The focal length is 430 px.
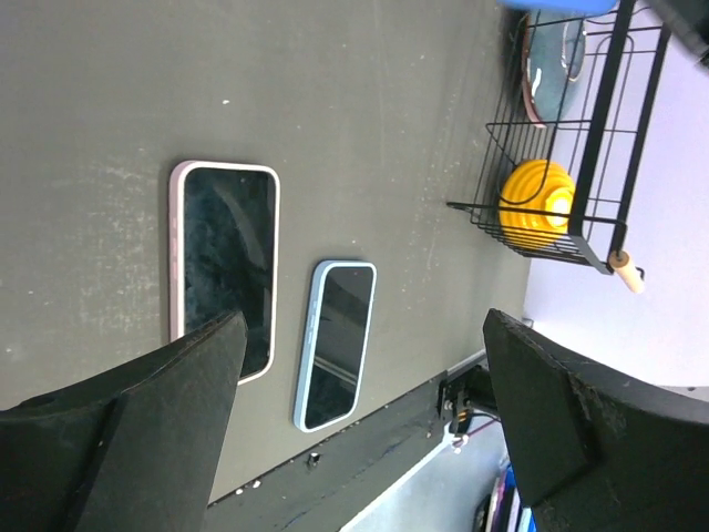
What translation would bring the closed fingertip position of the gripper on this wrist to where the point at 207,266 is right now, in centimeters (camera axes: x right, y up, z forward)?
(-9.5, 1.9, 11.8)

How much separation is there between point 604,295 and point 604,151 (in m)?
0.27

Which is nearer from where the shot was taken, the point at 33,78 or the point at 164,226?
the point at 33,78

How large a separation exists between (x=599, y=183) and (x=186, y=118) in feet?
2.56

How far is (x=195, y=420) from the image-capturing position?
0.353ft

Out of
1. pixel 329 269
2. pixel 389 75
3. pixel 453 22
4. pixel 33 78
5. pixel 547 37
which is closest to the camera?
pixel 33 78

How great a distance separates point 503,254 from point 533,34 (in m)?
0.32

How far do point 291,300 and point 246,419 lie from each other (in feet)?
0.32

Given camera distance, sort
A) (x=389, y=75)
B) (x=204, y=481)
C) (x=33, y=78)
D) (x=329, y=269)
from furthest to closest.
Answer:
(x=389, y=75) > (x=329, y=269) > (x=33, y=78) > (x=204, y=481)

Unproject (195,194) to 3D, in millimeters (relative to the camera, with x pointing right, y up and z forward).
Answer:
(-96, 42, 251)

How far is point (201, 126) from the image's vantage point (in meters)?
0.26

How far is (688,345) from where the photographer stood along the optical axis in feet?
2.45

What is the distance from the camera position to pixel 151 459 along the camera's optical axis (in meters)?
0.09

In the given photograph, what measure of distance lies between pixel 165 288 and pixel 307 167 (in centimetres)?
13.9

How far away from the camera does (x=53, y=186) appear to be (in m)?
0.20

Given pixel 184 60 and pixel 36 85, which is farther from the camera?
pixel 184 60

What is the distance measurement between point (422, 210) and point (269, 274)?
0.23m

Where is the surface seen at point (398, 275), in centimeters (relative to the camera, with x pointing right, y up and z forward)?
(4.1, -0.9, 46.7)

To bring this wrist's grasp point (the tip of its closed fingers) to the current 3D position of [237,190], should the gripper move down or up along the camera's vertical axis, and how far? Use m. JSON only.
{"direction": "up", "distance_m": 0.068}

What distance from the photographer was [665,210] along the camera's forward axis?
74.6cm

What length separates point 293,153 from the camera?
31.9 cm

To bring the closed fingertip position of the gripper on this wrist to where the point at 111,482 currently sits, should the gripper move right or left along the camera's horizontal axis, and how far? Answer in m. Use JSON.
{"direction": "left", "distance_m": 0.043}

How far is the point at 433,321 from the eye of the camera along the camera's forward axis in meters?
0.56

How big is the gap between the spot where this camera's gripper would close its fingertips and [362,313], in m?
0.26

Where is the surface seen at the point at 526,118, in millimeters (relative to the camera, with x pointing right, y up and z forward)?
(258, 231, 667)

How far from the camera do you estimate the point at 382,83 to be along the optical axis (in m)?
0.39

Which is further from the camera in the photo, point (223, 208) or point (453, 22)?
point (453, 22)
